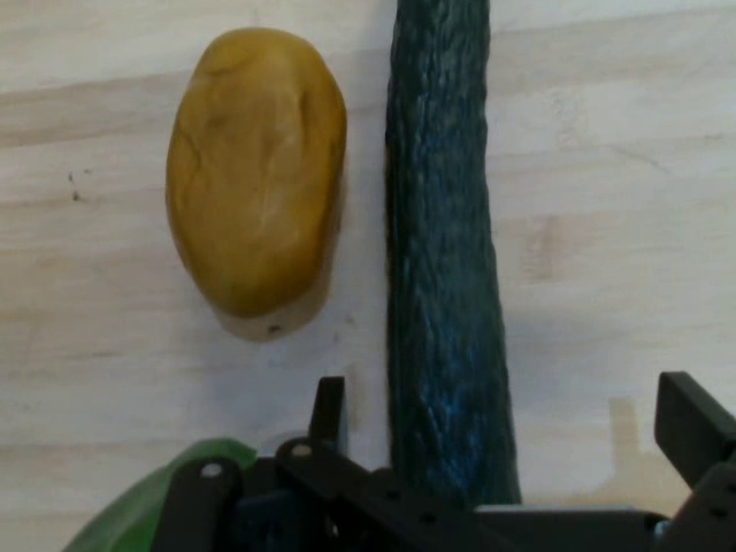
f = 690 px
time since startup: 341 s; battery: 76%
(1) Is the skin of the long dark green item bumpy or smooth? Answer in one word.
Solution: Bumpy
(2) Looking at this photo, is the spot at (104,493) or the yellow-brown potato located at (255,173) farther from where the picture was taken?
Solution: spot at (104,493)
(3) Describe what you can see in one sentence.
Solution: A yellow-brown potato-like item and a long dark green cucumber lie on a pale wooden surface, with part of a green object and the black gripper at the bottom.
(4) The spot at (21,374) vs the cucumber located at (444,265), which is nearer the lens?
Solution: cucumber located at (444,265)
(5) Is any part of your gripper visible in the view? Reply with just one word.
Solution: Yes
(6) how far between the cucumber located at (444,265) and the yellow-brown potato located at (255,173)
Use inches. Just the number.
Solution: 2.5
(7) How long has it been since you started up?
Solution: It has been 341 seconds since startup.
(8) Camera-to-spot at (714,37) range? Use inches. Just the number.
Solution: 9.7
